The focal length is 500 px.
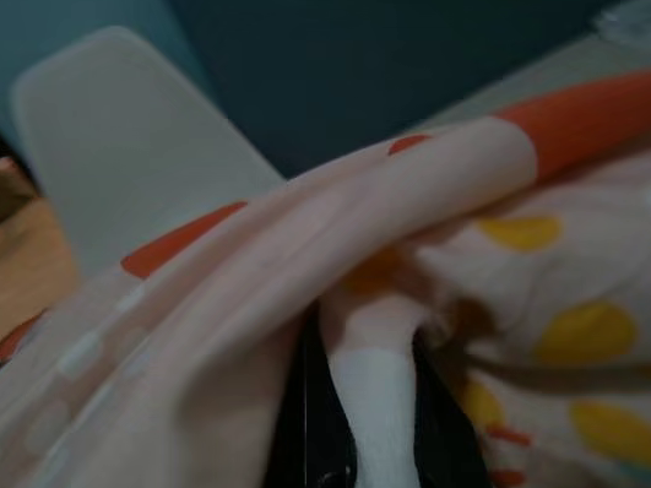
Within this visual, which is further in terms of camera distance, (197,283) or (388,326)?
(197,283)

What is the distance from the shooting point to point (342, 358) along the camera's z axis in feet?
0.242

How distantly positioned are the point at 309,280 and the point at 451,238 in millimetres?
23

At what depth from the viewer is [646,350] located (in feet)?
0.236

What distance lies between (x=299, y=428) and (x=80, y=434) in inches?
2.68

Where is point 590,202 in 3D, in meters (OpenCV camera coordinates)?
(0.040, -0.006, 0.077)

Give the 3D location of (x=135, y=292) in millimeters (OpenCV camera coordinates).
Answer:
(-45, 12, 116)

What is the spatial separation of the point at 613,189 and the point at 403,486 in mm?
55

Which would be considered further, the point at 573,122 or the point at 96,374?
the point at 96,374

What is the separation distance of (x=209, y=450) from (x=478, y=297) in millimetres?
44

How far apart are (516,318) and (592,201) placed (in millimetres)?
22

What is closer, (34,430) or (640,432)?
(640,432)

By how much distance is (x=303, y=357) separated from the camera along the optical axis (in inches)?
2.94

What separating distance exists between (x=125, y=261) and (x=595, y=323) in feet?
0.438

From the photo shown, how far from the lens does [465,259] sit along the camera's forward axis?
0.075 m

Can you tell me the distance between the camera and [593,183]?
3.20 inches

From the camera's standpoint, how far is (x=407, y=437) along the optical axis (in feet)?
0.219

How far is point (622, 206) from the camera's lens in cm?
7.5

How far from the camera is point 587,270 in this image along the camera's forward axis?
71 millimetres

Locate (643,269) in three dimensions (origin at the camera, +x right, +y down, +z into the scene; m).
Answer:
(0.044, 0.003, 0.070)

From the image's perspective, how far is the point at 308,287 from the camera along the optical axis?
0.252ft
